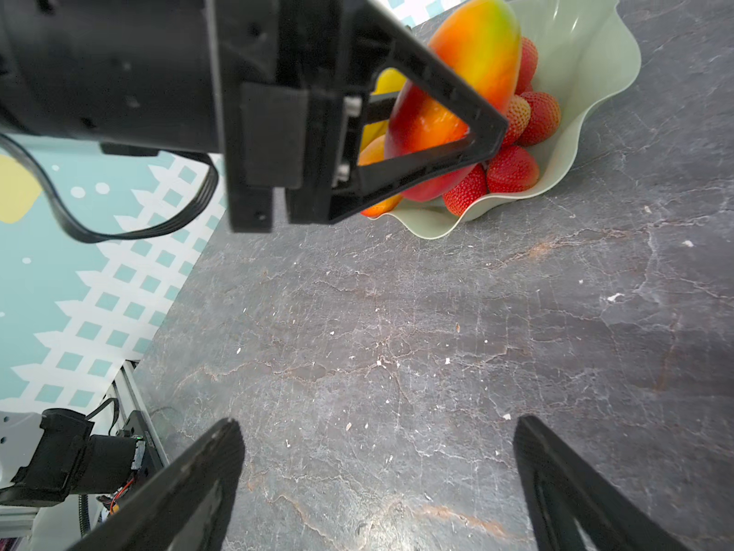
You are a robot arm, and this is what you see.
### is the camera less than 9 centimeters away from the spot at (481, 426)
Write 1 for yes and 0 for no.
0

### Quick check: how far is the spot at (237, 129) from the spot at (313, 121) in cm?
2.2 centimeters

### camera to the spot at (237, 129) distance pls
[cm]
8.8 centimeters

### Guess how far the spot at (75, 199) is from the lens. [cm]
60.2 centimeters

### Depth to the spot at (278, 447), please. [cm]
30.9 centimeters

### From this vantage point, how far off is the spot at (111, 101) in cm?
9.8 centimeters

